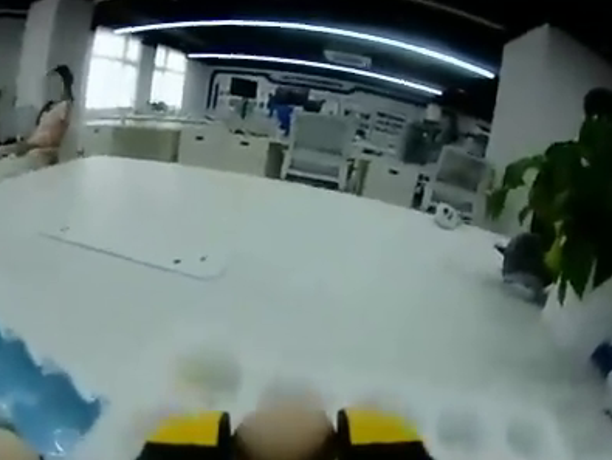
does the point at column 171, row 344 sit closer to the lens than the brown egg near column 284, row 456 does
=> No.
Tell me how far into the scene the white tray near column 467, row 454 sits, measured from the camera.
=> The camera sees the white tray near column 467, row 454 at a depth of 15.6 cm.
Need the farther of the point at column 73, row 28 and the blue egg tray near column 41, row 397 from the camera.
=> Between the point at column 73, row 28 and the blue egg tray near column 41, row 397, the object deeper in the scene is the point at column 73, row 28.
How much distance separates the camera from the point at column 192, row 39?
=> Looking through the camera, the point at column 192, row 39 is about 507.6 cm away.
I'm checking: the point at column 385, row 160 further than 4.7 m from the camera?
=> No.
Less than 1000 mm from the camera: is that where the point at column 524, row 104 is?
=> No.
